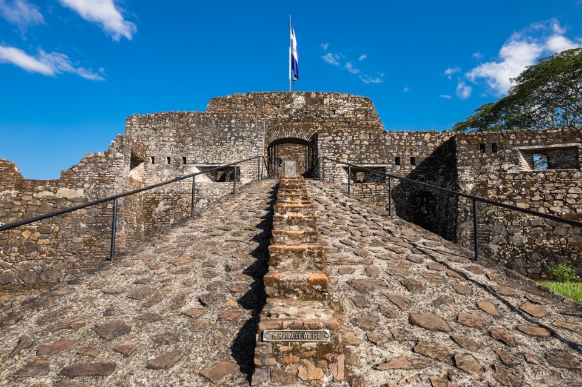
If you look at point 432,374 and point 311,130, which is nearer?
point 432,374

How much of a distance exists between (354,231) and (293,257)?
8.12 feet

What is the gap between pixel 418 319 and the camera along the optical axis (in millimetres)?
2713

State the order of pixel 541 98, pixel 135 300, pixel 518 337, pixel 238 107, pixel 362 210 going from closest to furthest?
pixel 518 337 < pixel 135 300 < pixel 362 210 < pixel 238 107 < pixel 541 98

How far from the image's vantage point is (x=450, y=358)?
7.32ft

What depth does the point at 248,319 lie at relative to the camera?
267cm

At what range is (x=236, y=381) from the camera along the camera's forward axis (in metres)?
1.99

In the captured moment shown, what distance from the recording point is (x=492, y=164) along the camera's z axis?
8.97 meters

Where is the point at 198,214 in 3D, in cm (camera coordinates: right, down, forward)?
(-212, 47, 640)

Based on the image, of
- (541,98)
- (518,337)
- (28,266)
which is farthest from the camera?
(541,98)

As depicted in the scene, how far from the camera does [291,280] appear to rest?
8.71ft

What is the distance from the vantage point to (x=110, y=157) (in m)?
9.21

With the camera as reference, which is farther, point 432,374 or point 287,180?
point 287,180

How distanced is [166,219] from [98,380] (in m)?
8.89

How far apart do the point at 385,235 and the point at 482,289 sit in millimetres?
1910

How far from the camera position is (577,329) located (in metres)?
2.55

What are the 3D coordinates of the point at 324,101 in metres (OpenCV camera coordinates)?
(1.77, -4.95, 15.00)

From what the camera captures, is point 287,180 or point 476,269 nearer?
point 476,269

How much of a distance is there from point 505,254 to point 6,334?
1027cm

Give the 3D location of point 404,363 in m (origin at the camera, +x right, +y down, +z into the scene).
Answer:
(0.88, 1.32, 2.18)

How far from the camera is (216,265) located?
3887 millimetres

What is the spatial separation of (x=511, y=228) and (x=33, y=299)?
10425 millimetres

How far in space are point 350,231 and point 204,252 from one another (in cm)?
264
